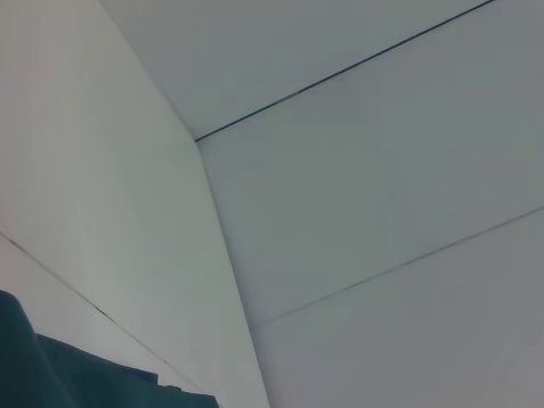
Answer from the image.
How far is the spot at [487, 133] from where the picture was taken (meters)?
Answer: 1.059 meters.
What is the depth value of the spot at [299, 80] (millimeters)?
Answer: 1198 millimeters.
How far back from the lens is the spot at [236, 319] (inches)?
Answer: 38.2 inches.
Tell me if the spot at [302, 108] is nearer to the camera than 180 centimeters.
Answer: Yes.
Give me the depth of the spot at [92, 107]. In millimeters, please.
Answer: 744 millimeters.
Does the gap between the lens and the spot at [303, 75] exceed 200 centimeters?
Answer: No.
